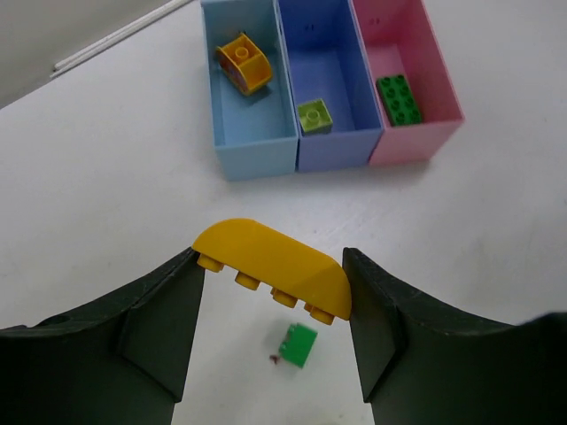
Length of the curved yellow-orange brick at [267, 256]? A rough figure will do.
Roughly 6 cm.
Quick check: the curved yellow-orange brick at [267, 256] wider than 4 cm? Return a boolean.
false
need width of the dark green lego at [294, 349]
A rough figure will do.
It measures about 2 cm.
